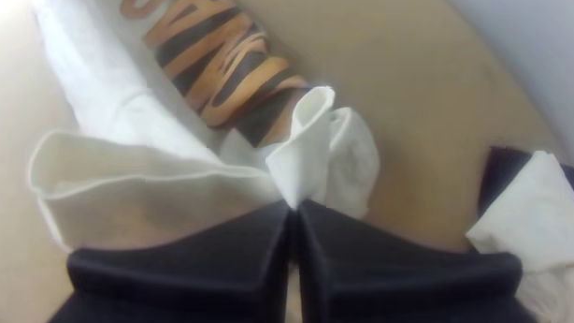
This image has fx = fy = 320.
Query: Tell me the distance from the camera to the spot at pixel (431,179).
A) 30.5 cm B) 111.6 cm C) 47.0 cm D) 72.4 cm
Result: A
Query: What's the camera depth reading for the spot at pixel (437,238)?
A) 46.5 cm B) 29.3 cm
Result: B
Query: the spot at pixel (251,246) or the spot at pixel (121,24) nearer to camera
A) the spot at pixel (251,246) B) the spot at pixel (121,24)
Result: A
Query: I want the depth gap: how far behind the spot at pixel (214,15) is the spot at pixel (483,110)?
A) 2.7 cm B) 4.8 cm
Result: B
